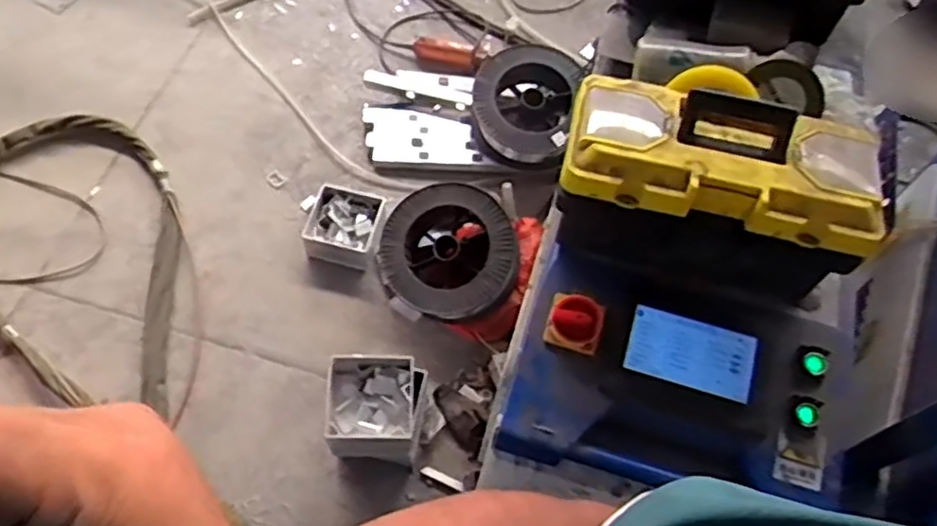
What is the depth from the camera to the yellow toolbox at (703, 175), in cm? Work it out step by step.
Opposite edges: (564, 154), (887, 233)
Physical size across the line of sight ≈ 40.3 cm
Size in pixels = √((887 - 564)² + (233 - 154)²) = 333 px
Focal length ≈ 740 px
Depth = focal length · physical size / size in pixels = 740 · 40.3 / 333 = 89.6 cm
